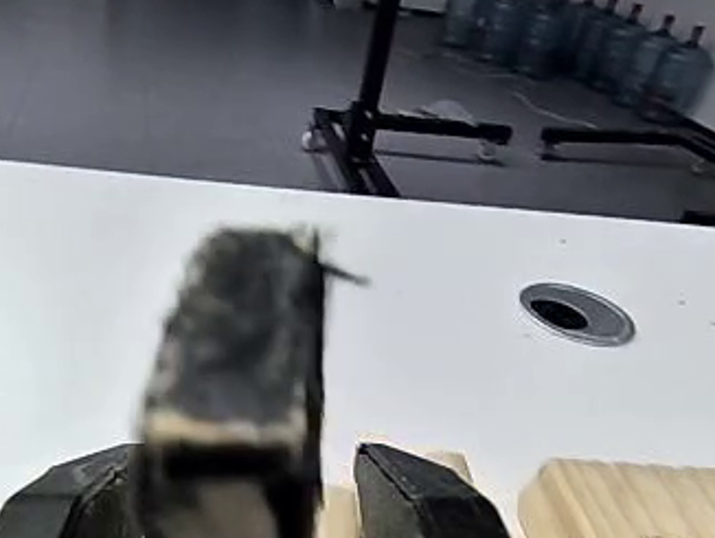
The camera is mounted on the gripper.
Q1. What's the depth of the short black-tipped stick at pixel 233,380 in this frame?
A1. roughly 6.9 centimetres

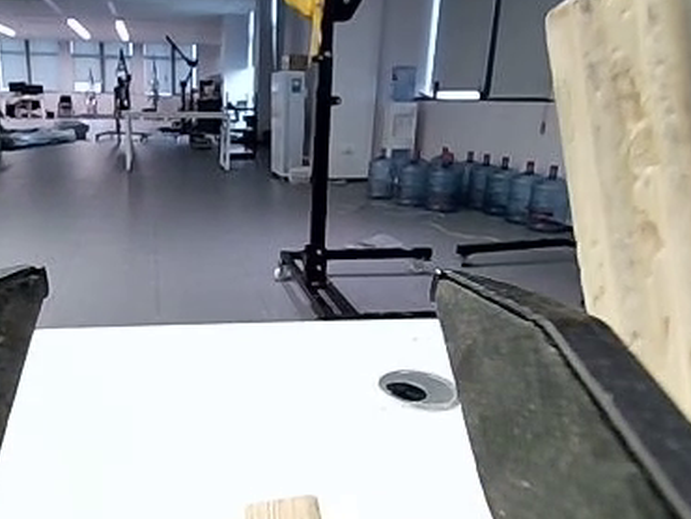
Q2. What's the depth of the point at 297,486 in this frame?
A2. roughly 32.1 centimetres

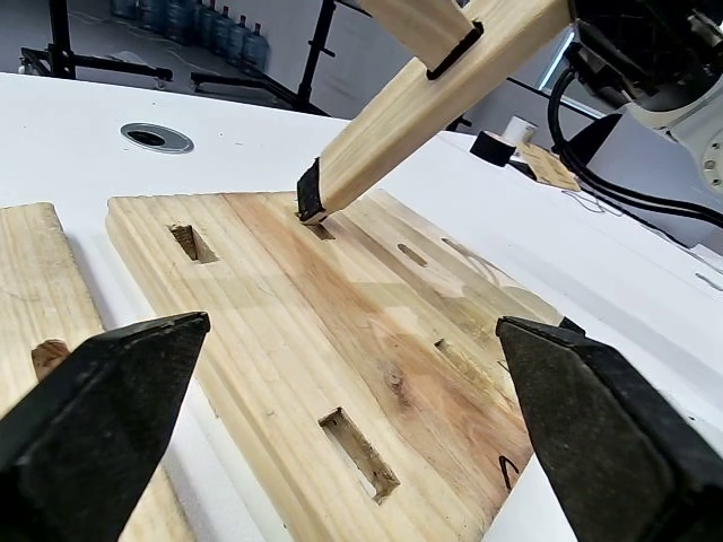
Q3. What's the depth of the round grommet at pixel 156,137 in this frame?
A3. roughly 32.2 centimetres

